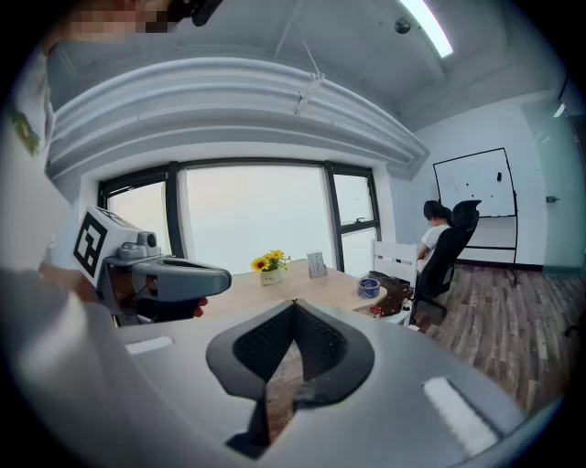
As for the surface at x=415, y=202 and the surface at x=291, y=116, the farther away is the surface at x=415, y=202.
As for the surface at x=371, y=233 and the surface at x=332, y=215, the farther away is the surface at x=371, y=233.
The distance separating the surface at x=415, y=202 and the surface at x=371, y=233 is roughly 110cm.
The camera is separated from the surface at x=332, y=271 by 78cm.
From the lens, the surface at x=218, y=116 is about 83cm away.
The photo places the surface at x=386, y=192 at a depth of 181cm.
